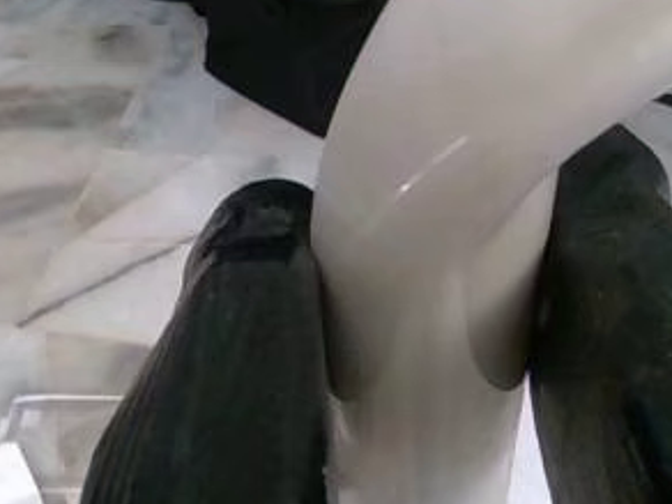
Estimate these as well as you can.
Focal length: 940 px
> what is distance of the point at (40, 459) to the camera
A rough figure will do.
0.87 metres
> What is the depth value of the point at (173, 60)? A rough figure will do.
1.29 metres
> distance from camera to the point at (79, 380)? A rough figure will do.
0.93 metres
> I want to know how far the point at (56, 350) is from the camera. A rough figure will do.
0.96 metres
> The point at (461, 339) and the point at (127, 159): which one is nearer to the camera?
the point at (461, 339)
